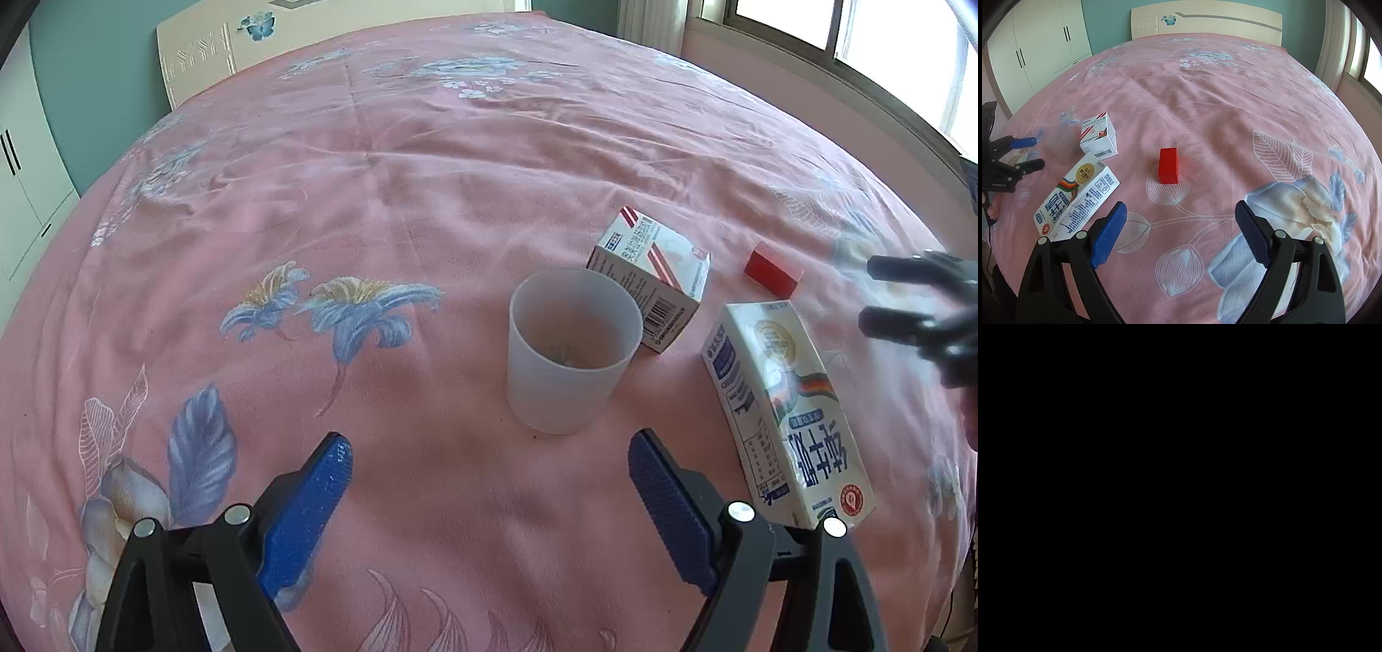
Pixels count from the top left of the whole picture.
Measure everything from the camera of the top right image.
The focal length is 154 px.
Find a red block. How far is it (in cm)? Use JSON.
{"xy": [1168, 165], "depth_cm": 16.9}
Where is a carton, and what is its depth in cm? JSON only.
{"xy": [1075, 197], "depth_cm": 12.8}
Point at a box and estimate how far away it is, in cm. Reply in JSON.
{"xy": [1100, 136], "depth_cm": 17.9}
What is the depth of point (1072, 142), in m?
0.232
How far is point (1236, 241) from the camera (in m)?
0.121
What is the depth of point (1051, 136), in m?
0.249
